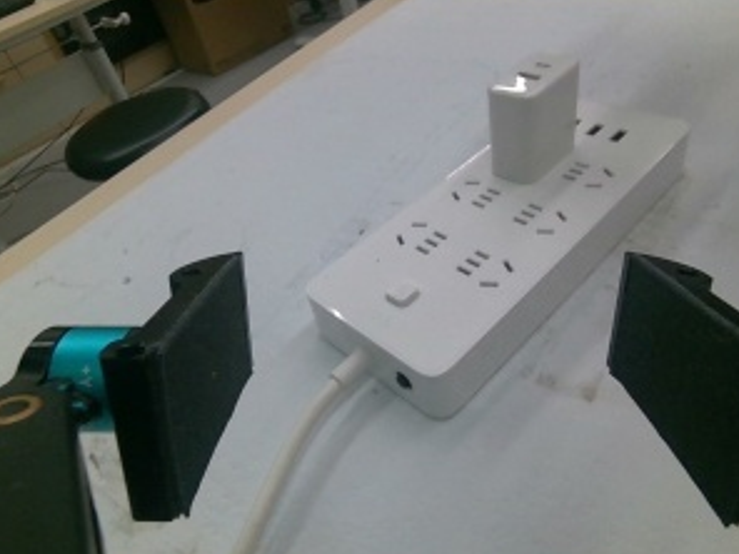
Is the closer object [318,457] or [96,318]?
[318,457]

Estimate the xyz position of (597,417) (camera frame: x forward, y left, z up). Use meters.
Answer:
(0.210, -0.090, -0.055)

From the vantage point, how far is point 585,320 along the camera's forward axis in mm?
245

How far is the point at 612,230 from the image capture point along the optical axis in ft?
0.86

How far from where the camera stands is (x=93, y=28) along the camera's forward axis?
165.6 cm

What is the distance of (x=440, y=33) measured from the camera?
0.54 metres

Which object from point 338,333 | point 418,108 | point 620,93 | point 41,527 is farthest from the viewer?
point 418,108

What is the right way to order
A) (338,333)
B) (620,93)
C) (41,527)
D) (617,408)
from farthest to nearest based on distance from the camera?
(620,93) > (338,333) > (617,408) > (41,527)

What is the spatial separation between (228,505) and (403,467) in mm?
71

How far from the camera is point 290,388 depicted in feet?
0.83

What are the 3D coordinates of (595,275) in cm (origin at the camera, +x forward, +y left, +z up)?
(26.3, -11.1, 0.1)

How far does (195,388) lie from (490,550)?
143 mm

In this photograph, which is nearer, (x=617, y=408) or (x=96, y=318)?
(x=617, y=408)

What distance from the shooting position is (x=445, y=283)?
0.784 ft

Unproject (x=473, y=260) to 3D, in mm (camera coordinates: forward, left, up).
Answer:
(246, -47, 7)

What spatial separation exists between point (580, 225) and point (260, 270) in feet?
0.58

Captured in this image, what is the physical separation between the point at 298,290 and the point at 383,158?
0.13 meters

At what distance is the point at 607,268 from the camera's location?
10.45 inches

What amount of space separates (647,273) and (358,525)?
5.81 inches

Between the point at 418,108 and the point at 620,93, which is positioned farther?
the point at 418,108

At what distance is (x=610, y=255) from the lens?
271 mm

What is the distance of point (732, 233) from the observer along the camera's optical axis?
265mm

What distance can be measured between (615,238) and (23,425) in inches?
10.42
